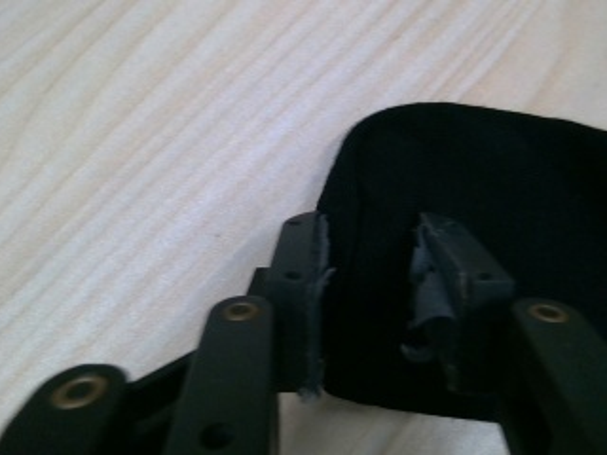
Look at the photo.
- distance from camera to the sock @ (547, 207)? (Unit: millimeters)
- It's 100 mm away.
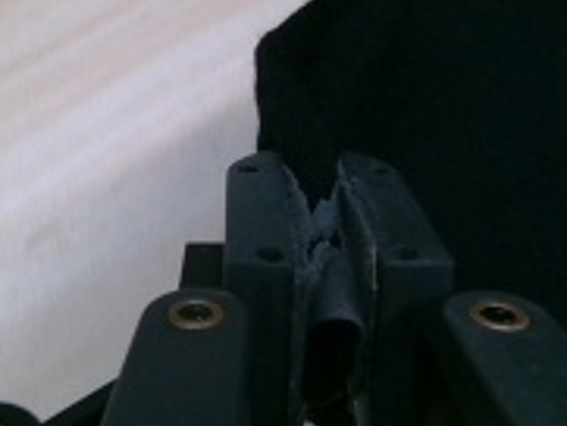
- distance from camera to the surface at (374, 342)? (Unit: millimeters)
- It's 80 mm away.
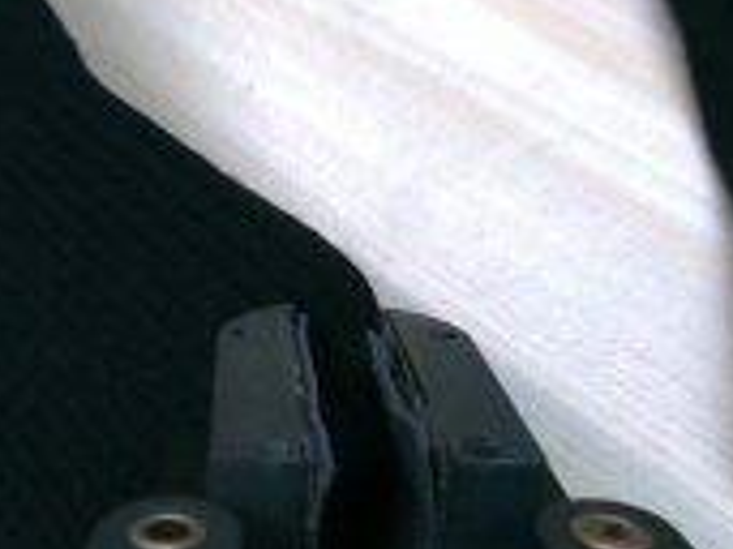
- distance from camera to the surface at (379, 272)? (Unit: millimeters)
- It's 192 mm away.
